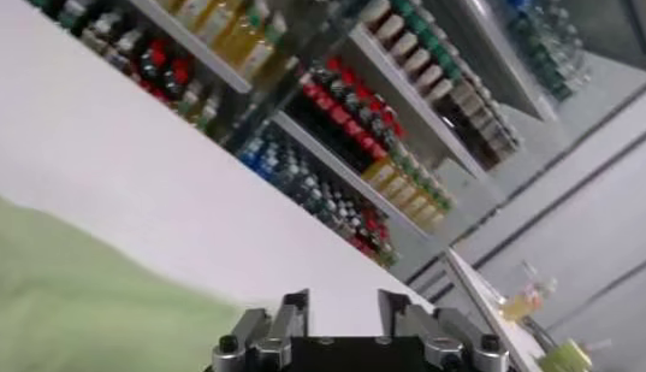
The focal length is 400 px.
Depth comparison of pixel x=218, y=329 and pixel x=538, y=220: the farther is pixel x=538, y=220.
The distance between the lens and pixel x=604, y=265 is 2.9 meters.
The real-world distance between pixel x=218, y=329 and pixel x=519, y=107 is approximately 1.8 meters.
The direct distance between pixel x=604, y=265 and pixel x=538, y=220 works out to 0.8 meters.
The camera depth at pixel x=330, y=22 is 1.1 meters.
Comparing pixel x=519, y=107 and pixel x=564, y=207, the smaller distance from the camera belongs to pixel x=519, y=107.
The range from the camera to pixel x=134, y=201 is 0.4 meters.
Straight-line distance, pixel x=134, y=201 to pixel x=564, y=207: 2.9 meters.
